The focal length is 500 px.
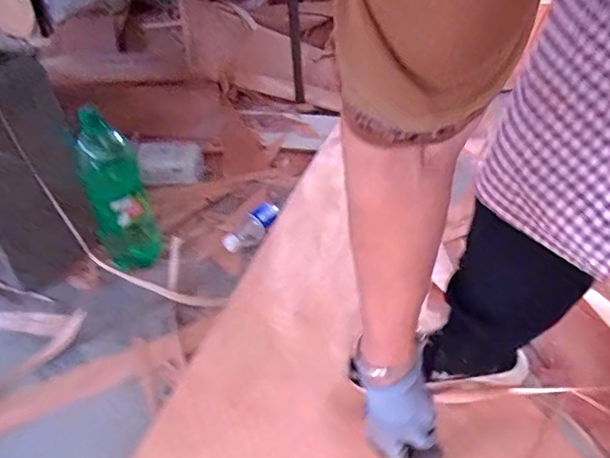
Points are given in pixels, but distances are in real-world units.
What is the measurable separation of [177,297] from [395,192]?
2.138 feet

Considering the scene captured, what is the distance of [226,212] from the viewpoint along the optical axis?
3.598 ft

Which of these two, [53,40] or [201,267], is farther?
[53,40]

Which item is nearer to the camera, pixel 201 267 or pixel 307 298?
pixel 307 298

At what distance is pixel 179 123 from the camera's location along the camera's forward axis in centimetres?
123.0

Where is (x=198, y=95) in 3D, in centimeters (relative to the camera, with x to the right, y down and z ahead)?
(-27.5, -34.5, 129.4)

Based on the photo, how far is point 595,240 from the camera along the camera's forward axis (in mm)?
402

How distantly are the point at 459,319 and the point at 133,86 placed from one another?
983 mm

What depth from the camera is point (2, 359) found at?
869mm

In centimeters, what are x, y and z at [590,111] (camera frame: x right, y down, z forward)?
(22.9, -9.4, 40.2)

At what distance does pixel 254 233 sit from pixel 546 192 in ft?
2.22

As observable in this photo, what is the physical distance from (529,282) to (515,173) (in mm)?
227

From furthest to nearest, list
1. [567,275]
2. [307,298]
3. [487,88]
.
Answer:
1. [307,298]
2. [567,275]
3. [487,88]

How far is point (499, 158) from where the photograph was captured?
1.507 feet

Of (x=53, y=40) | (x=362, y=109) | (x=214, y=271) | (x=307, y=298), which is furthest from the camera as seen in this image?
(x=53, y=40)

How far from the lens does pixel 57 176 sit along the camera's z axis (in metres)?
0.86

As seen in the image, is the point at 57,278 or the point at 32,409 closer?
the point at 32,409

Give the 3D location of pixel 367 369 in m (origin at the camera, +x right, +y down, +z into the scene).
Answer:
(0.053, 0.118, 0.420)

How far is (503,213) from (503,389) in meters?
0.36

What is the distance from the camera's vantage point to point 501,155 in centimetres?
45.6

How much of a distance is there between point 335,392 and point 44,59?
1213mm

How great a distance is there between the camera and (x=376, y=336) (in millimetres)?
392

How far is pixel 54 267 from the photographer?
3.013 ft
